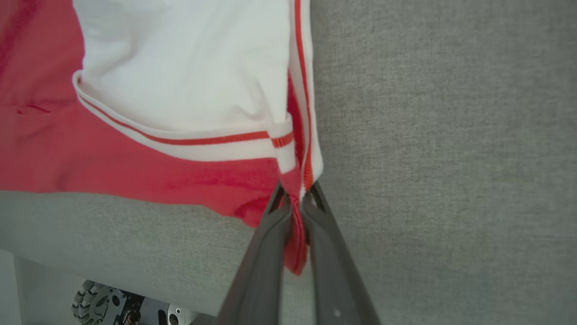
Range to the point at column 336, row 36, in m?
0.106 m

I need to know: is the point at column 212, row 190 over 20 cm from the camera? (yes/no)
no

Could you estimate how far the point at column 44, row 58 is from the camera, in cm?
14.5 cm

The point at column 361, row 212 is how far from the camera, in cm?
11.1 cm

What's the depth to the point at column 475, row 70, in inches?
3.6 in

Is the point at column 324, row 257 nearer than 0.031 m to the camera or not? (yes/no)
no

